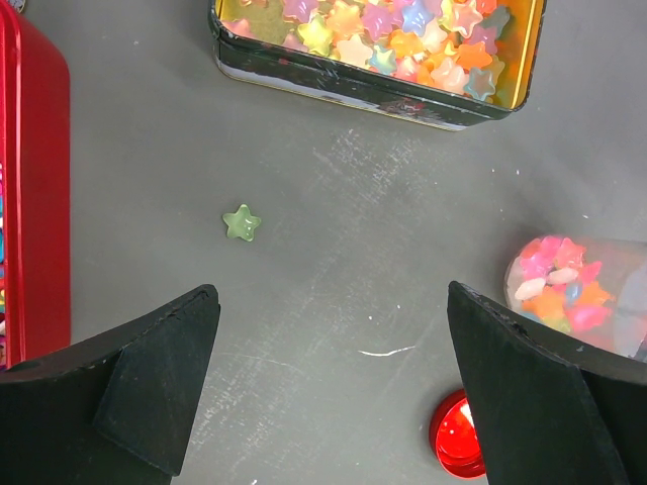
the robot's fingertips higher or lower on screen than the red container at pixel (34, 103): Lower.
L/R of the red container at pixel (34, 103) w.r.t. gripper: Left.
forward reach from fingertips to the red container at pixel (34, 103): 7.4 cm.
